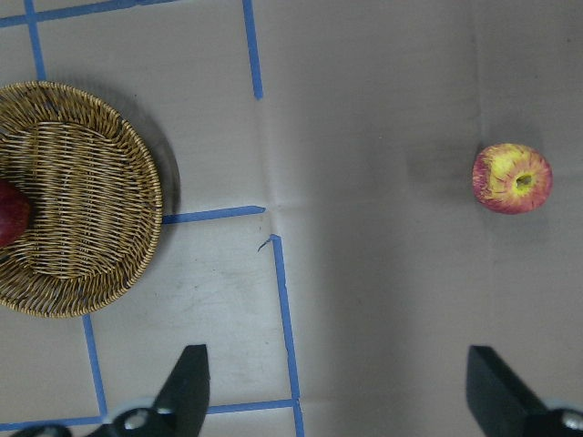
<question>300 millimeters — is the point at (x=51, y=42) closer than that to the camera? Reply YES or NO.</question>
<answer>NO</answer>
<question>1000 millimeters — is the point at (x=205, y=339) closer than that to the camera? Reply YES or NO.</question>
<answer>YES</answer>
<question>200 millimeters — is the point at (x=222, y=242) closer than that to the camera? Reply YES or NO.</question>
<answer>NO</answer>
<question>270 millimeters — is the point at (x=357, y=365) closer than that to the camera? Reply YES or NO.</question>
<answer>NO</answer>
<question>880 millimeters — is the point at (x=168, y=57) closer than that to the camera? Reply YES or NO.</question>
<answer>YES</answer>
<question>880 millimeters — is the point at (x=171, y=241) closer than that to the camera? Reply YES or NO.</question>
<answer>YES</answer>
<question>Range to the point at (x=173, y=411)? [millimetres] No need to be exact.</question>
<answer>~112 millimeters</answer>
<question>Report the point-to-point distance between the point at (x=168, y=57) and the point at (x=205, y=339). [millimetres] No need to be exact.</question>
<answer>~317 millimeters</answer>
